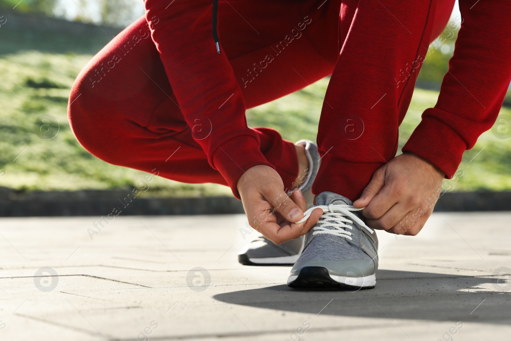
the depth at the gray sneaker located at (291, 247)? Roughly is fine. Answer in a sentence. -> The depth of the gray sneaker located at (291, 247) is 1.44 metres.
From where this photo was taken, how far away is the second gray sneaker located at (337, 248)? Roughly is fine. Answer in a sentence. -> The camera sees the second gray sneaker located at (337, 248) at a depth of 1.09 metres.
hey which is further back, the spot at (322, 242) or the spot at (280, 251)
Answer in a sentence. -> Out of the spot at (322, 242) and the spot at (280, 251), the one further from the camera is the spot at (280, 251).
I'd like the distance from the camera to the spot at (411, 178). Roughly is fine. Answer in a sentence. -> Along the camera's viewing axis, the spot at (411, 178) is 1.11 metres out.
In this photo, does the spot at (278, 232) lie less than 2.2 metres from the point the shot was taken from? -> Yes.
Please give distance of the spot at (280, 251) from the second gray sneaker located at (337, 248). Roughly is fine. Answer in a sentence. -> Taking depth into account, the spot at (280, 251) and the second gray sneaker located at (337, 248) are 0.35 metres apart.
